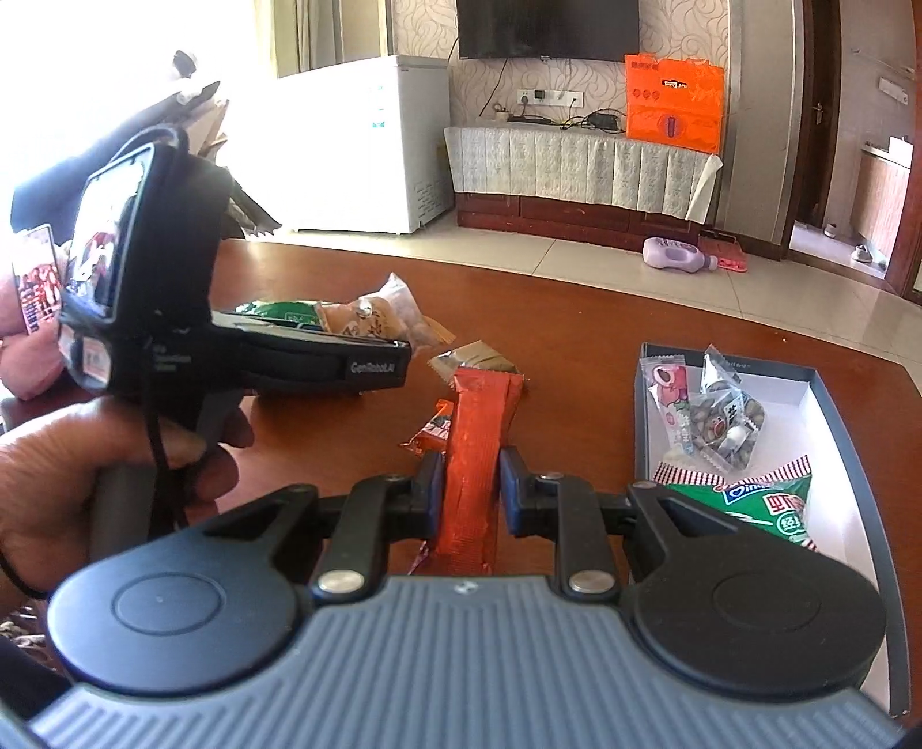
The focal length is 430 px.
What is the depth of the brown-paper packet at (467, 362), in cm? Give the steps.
True size: about 5.9 cm
Endpoints: (433, 369), (504, 356)
Apparent size = sqrt((504 - 433)^2 + (369 - 356)^2) = 72 px
Depth = focal length * true size / apparent size = 430 * 5.9 / 72 = 35.2 cm
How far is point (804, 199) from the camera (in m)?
2.562
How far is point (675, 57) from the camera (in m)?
1.574
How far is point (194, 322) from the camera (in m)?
0.124
